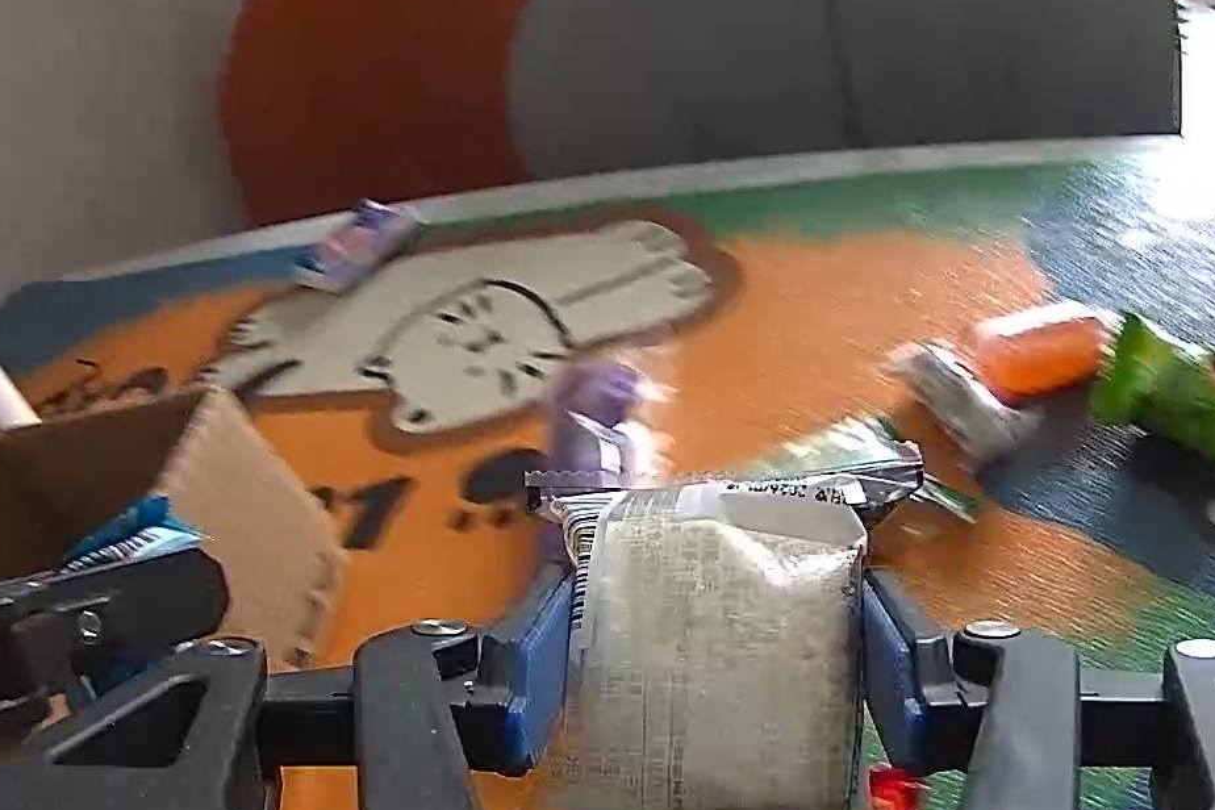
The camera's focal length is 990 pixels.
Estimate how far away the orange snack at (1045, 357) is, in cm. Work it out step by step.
Real size ≈ 3.1 cm
Edge pixels: (1031, 308), (1055, 389)
Size in the image = √((1055 - 1031)² + (389 - 308)²) = 84 px
Distance from the camera = focal length × real size / size in the image = 990 × 3.1 / 84 = 36.5 cm
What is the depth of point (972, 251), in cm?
43.1
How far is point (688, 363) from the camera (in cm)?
42.1
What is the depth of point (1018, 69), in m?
0.615
